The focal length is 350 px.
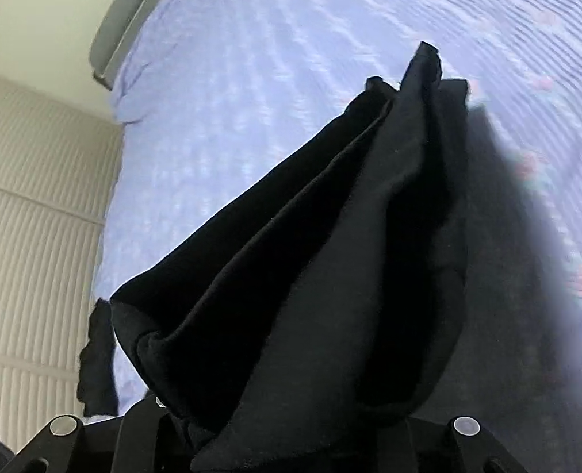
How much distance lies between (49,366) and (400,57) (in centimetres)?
166.3

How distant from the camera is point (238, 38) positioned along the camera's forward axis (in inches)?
23.09

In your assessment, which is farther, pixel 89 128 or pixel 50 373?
pixel 89 128

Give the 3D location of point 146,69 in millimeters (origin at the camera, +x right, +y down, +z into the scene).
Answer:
(-607, -722, 1321)

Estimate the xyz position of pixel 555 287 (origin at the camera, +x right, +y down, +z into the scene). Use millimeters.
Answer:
(124, 23, 131)

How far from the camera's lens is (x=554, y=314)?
12.8 cm

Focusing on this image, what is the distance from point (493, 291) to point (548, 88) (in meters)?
0.13

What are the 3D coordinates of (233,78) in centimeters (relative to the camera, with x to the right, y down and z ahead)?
(-8.8, -25.2, 52.5)

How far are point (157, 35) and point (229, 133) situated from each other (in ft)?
3.90

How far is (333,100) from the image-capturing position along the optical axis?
0.31 m

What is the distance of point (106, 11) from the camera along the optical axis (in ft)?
5.39

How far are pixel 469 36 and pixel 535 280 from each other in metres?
0.19

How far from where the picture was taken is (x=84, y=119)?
2134 millimetres

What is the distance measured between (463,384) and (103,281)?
2.798 feet

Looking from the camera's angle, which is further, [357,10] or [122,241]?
[122,241]

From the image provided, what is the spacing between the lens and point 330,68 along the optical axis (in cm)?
32.9

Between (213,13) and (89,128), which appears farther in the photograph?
(89,128)

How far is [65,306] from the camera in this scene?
1439mm

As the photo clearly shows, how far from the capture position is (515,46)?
0.600ft

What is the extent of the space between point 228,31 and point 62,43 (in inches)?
74.59

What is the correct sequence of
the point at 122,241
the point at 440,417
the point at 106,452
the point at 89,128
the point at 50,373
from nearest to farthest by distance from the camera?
the point at 106,452 → the point at 440,417 → the point at 122,241 → the point at 50,373 → the point at 89,128

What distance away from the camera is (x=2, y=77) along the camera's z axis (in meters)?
1.74

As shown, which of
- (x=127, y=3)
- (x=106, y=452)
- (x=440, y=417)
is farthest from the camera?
(x=127, y=3)
